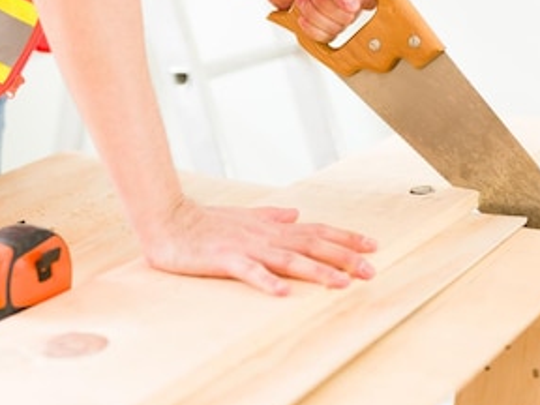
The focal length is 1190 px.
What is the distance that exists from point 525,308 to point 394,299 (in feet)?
0.39

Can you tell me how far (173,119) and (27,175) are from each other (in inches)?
51.2

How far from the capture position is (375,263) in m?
1.13

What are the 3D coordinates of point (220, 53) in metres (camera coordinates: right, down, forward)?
(-0.11, -0.34, 2.70)

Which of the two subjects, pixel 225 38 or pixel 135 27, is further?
pixel 225 38

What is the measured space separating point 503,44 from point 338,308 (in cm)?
139

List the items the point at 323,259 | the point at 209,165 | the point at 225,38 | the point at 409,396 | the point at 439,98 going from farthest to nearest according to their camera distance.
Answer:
the point at 225,38, the point at 209,165, the point at 439,98, the point at 323,259, the point at 409,396

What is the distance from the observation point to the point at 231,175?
2.55 metres

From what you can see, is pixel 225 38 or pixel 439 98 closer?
pixel 439 98

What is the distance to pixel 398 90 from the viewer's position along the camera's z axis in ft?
4.30

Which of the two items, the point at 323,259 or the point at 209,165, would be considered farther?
the point at 209,165

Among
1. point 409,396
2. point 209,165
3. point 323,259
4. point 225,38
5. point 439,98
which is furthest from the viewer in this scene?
point 225,38

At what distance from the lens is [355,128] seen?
2606 mm

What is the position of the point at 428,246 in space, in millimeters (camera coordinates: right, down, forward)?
(163, 45, 1214)

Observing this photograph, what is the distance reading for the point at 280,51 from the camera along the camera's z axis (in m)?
2.44

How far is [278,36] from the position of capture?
8.17 ft

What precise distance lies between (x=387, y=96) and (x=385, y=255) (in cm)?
25

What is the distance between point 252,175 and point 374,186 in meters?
1.41

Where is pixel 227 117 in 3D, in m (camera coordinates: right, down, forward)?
(-0.10, -0.20, 2.74)

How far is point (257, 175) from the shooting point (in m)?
2.75

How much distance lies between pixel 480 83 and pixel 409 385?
4.93ft

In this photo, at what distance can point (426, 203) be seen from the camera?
129cm

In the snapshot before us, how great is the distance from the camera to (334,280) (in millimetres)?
1056
